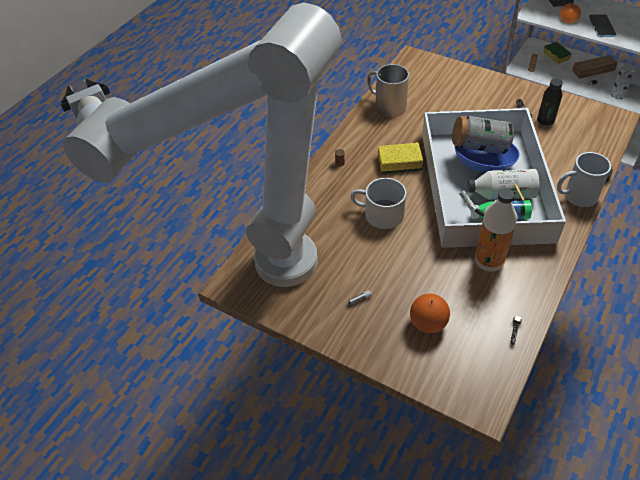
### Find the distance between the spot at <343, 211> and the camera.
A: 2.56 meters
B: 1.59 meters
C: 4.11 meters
B

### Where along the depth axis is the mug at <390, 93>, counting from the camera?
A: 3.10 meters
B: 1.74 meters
B

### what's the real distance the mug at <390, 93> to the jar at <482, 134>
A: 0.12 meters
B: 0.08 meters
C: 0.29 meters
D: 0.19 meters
C

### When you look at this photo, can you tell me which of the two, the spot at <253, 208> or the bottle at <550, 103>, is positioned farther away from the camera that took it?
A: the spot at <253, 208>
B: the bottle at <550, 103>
A

